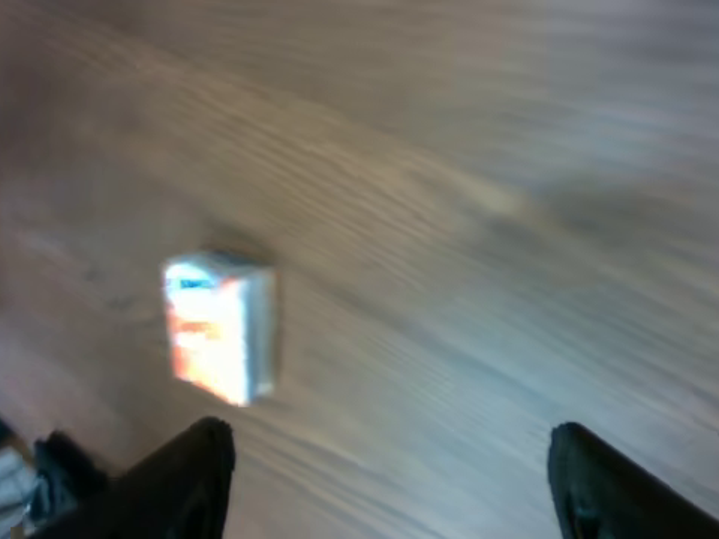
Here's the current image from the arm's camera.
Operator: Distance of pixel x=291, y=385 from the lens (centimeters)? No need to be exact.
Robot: roughly 27 cm
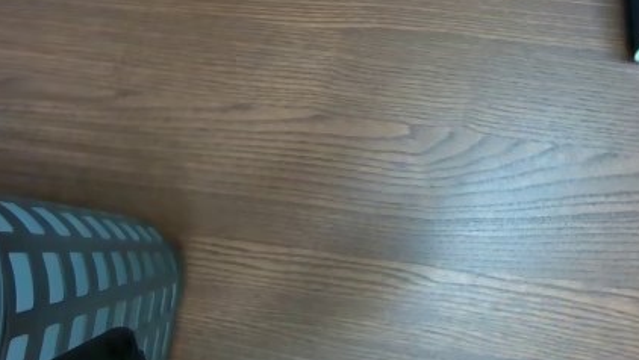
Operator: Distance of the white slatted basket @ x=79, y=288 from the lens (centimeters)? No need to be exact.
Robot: roughly 27 cm
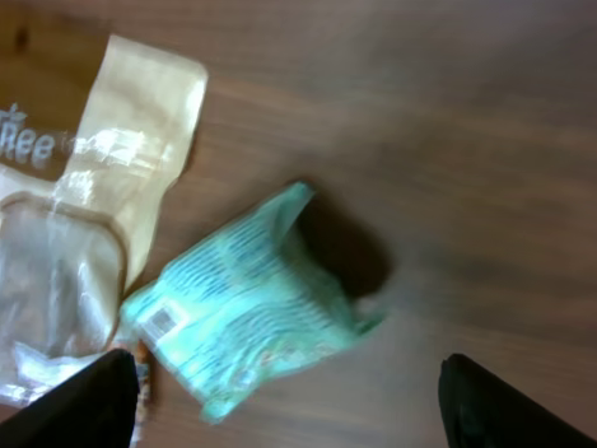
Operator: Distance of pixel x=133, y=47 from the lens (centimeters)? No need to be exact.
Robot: roughly 17 cm
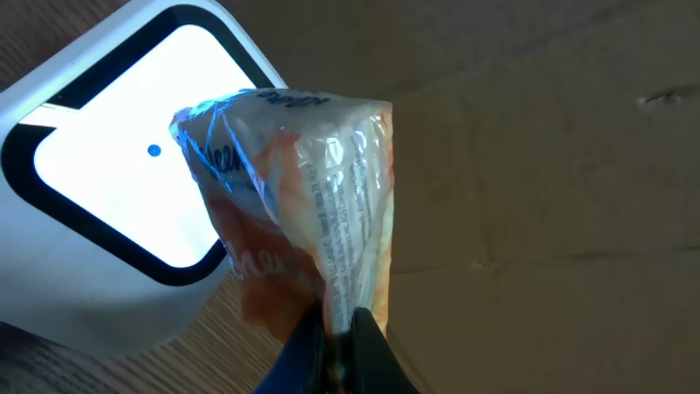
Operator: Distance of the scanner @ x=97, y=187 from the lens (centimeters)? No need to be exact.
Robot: roughly 11 cm
